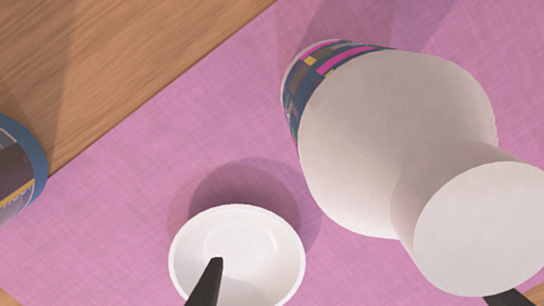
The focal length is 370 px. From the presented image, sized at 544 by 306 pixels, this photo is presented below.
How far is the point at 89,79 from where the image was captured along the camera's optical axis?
21.0 centimetres

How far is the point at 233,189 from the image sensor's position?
0.234m

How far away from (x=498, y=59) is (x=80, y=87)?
244mm

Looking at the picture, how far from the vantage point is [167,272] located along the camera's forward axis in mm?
253

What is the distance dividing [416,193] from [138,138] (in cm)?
18.5

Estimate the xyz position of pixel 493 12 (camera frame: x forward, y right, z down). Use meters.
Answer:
(0.205, 0.124, -0.079)

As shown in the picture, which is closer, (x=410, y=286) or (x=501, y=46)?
(x=501, y=46)

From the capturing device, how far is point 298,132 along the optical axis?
0.414 feet

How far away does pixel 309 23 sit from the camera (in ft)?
0.666

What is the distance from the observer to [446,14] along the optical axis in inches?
8.05

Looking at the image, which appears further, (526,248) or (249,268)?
(249,268)

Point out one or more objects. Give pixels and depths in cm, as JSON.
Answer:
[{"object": "bowl", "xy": [246, 252], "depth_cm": 24.6}, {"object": "bottle", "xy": [445, 192], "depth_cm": 6.8}]

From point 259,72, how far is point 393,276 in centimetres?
17.2

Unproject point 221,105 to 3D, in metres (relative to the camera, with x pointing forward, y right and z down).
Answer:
(0.216, -0.030, -0.028)

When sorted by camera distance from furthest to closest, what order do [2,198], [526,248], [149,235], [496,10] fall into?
1. [149,235]
2. [496,10]
3. [2,198]
4. [526,248]

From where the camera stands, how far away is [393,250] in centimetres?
25.5

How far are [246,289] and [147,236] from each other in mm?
76

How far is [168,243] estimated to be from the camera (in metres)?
0.245
